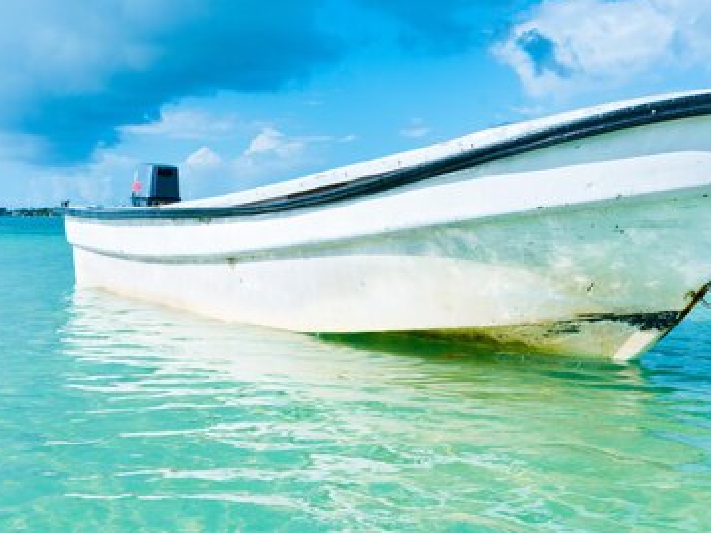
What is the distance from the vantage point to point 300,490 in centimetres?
298

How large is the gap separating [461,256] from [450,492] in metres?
2.48

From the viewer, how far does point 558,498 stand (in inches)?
111

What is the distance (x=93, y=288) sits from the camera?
11502 millimetres

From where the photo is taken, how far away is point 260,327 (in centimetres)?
707

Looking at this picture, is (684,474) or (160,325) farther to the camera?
(160,325)

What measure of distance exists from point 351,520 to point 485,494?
23.1 inches

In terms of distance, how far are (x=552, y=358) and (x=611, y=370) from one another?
1.56 feet

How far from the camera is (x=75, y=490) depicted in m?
3.06

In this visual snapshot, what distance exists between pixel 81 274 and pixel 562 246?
30.9ft

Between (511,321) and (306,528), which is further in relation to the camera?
(511,321)

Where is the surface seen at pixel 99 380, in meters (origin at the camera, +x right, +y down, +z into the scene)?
(-1.85, 0.83, 5.26)

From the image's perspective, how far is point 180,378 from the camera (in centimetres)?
523

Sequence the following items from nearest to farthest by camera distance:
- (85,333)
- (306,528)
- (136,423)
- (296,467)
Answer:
(306,528) → (296,467) → (136,423) → (85,333)

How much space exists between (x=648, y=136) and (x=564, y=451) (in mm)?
2097

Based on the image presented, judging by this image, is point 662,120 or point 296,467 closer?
point 296,467

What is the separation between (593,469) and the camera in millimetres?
3156

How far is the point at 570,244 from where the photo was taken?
4.74 m

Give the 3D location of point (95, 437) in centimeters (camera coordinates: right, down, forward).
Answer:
(-137, 91, 383)

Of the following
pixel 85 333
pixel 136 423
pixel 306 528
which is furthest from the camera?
pixel 85 333

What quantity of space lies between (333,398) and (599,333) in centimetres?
208

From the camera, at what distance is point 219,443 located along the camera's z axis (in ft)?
12.0

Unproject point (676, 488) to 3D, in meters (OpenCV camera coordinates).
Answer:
(1.35, 0.94, 2.89)
